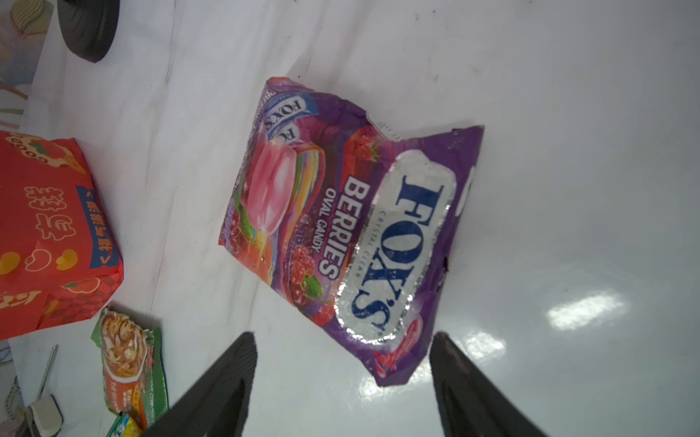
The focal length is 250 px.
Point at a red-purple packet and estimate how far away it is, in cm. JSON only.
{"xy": [346, 205], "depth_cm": 11.6}
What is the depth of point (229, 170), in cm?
20.5
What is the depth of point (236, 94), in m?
0.20
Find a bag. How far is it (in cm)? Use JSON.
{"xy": [62, 270], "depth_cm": 25.0}
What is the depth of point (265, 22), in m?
0.18
